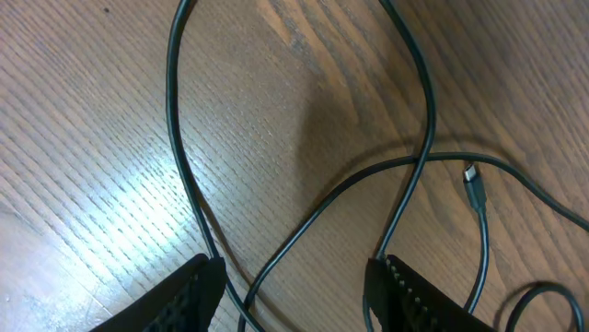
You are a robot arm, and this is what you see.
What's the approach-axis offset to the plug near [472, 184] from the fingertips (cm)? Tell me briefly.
9.5 cm or so.
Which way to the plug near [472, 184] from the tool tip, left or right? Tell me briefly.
Right, that's it.
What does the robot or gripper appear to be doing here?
It seems to be getting ready to pick up or sort out cables lying on a wooden surface, though the exact goal isn't clear.
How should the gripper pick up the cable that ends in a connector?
Grip it gently by the dark housing just behind the metal tip, without bending or squeezing the tip itself.
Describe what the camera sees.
Dark cables curve and cross over a brown wood-grain surface, with a small metal-tipped connector visible on the right. Two black gripper fingers reach in from the bottom edge. Light reflects off the surface on the left side.
